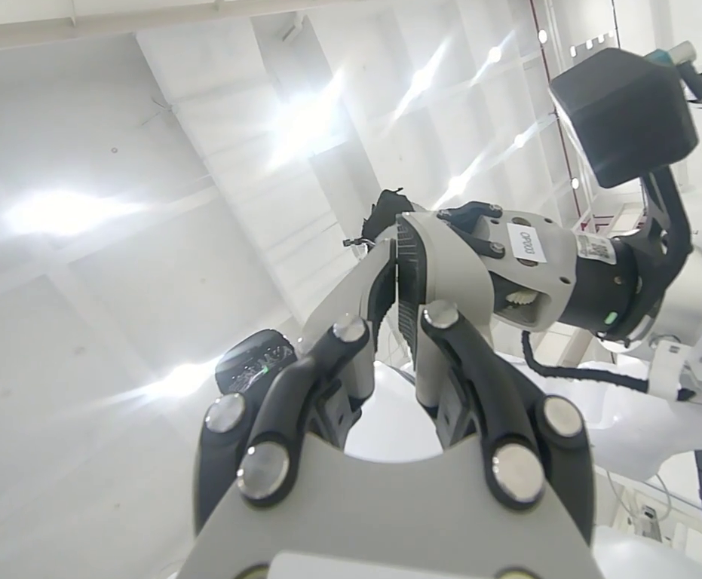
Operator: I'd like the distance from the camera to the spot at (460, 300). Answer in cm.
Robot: It's 10.7 centimeters away.
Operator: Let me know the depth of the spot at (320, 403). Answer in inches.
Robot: I'd estimate 3.4 inches.
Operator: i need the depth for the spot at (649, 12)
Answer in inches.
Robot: The spot at (649, 12) sits about 146.6 inches away.
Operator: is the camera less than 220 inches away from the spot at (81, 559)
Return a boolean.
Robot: True
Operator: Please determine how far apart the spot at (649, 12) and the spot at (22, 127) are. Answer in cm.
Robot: About 712.5 centimeters, straight-line.
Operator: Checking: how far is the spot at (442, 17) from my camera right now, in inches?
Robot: 151.1 inches from the camera.
